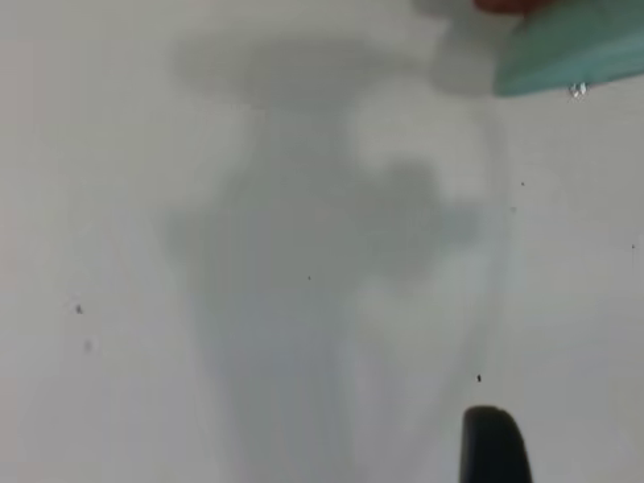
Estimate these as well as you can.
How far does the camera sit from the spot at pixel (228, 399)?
Maybe 44.6 centimetres.
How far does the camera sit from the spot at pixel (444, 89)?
Maybe 41.8 centimetres.
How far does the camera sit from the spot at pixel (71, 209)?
Maybe 43.3 centimetres.
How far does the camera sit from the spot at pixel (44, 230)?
Maybe 43.5 centimetres.
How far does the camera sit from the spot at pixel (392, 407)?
Maybe 44.4 centimetres.
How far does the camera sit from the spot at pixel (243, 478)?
Maybe 45.3 centimetres.
